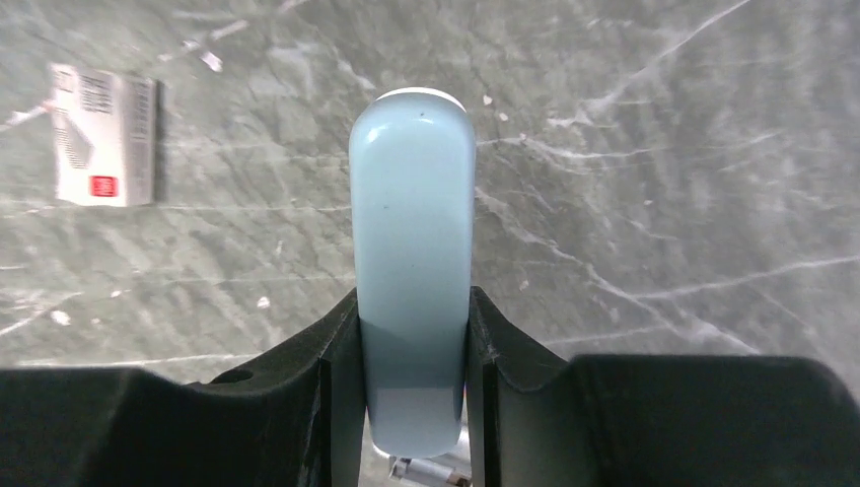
Q1. What's the minimum gripper opening that fits around the pale blue stapler? No need to be exact.
A1. 3 cm

Q2. Depth estimate for the pale blue stapler, please. No need to be exact.
A2. 10 cm

